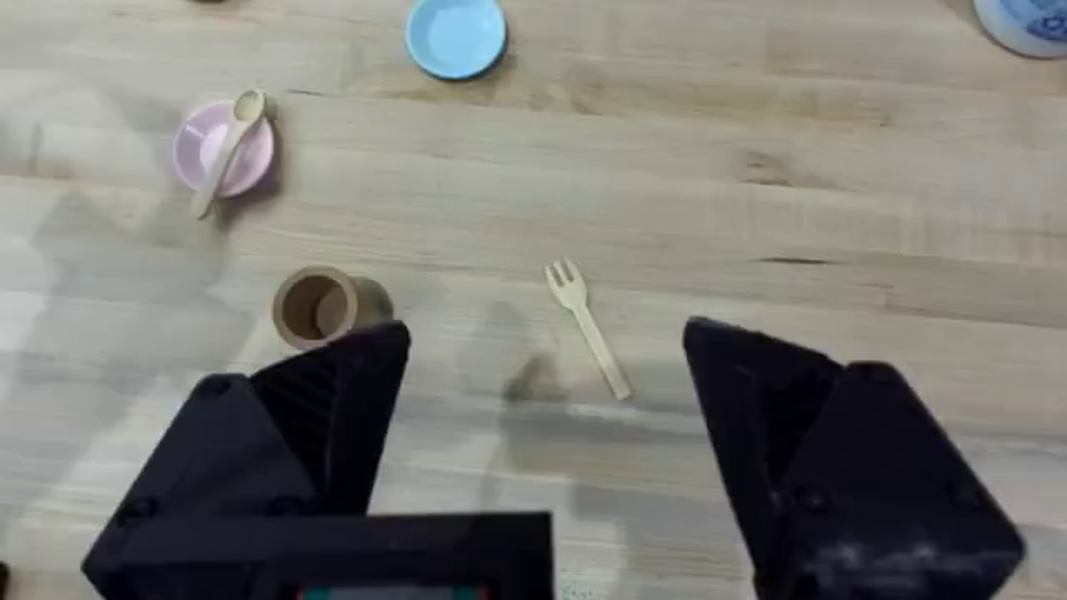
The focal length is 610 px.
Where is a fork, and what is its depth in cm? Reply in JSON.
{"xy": [587, 327], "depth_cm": 45.0}
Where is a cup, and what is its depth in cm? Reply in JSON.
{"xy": [317, 307], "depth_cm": 43.3}
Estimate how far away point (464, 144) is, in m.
0.478
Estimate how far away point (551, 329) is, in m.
0.454
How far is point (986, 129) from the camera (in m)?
0.466
